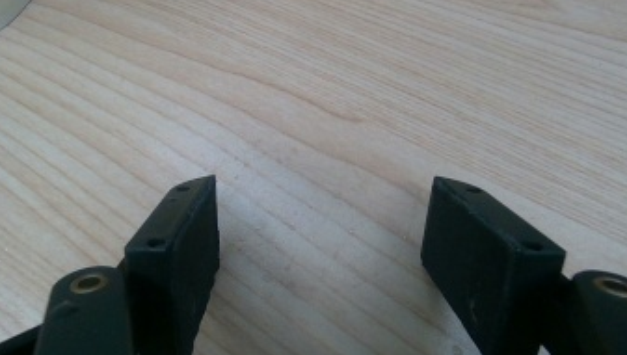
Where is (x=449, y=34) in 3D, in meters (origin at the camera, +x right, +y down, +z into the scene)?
(0.051, -0.054, 0.160)

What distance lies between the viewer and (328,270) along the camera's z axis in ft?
0.354

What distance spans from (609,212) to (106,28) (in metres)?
0.182

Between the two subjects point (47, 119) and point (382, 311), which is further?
point (47, 119)

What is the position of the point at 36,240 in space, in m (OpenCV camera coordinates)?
(-0.078, 0.018, 0.107)

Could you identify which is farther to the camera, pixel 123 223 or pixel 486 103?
pixel 486 103

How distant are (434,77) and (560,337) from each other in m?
0.102

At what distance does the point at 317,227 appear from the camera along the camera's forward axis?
115mm

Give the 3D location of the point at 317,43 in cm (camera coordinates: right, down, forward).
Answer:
(0.1, -5.0, 15.4)

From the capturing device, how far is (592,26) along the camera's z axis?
0.165m

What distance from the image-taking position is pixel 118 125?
0.130 metres

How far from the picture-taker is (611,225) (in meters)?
0.120

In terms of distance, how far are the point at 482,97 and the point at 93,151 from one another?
0.427 ft

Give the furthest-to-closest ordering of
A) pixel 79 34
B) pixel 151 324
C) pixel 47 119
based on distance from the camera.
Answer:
pixel 79 34
pixel 47 119
pixel 151 324

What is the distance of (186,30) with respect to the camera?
0.155 meters

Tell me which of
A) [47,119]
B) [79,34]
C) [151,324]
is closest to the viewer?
[151,324]

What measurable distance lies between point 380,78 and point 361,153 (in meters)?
0.033

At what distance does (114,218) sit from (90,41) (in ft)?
0.259

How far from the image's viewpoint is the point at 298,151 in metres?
0.128

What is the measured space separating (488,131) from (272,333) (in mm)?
93

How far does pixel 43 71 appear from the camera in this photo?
0.461ft

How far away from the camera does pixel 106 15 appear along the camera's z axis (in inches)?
6.19
